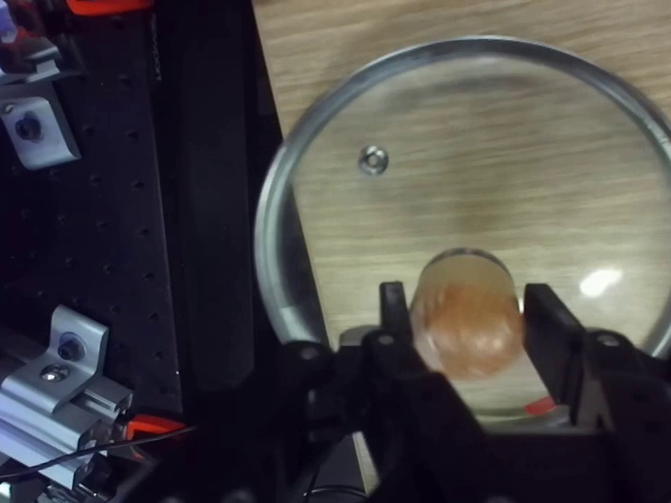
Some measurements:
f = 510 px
In this image, the spot at pixel (x=423, y=105) is behind the spot at pixel (x=608, y=405) by roughly 11.4 cm.
The distance separating the spot at pixel (x=557, y=256) and the spot at pixel (x=608, y=405) is roughly 12.8 cm.
The straight-line distance between the spot at pixel (x=308, y=427) and the spot at pixel (x=56, y=304) is 26.9 cm.
A string stretched from the spot at pixel (x=423, y=105) to the spot at pixel (x=470, y=219) would measure 5.1 cm.
The spot at pixel (x=658, y=52) sits 17.3 cm from the camera.
The camera sees the spot at pixel (x=308, y=427) at a depth of 11.6 cm.
The spot at pixel (x=557, y=256) sits 20.8 cm from the camera.
